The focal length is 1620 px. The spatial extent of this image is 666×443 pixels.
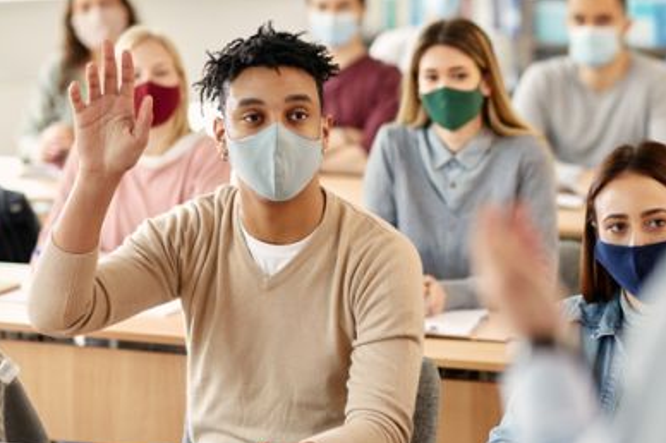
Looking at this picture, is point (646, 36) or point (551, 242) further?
point (646, 36)

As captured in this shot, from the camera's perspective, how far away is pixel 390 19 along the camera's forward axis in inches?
350

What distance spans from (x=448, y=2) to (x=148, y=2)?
1.80 metres

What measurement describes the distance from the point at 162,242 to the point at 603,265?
789 mm

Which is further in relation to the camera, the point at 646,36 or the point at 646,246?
the point at 646,36

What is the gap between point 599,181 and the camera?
281cm

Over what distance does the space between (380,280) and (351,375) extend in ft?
0.56

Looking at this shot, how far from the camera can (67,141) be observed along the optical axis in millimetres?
5777

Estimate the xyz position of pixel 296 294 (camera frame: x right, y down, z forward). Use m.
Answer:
(-0.06, 0.13, 2.85)

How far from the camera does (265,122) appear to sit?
2867 mm

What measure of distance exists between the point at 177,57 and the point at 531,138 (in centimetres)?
108

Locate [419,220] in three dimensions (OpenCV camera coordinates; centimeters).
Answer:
(23, 0, 433)

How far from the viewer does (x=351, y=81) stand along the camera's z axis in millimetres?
6163

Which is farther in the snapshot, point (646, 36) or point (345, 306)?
point (646, 36)

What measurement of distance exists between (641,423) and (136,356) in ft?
9.02

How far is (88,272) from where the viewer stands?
110 inches

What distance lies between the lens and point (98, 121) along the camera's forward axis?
9.02ft

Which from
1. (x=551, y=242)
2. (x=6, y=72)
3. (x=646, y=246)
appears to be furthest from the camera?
(x=6, y=72)

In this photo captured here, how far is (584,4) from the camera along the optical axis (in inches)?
236

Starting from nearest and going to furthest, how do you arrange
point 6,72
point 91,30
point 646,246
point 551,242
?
point 646,246 < point 551,242 < point 91,30 < point 6,72

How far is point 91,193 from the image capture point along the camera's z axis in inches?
108

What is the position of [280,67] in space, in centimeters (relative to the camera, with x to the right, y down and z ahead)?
(-9, -27, 286)

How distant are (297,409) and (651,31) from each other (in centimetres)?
607
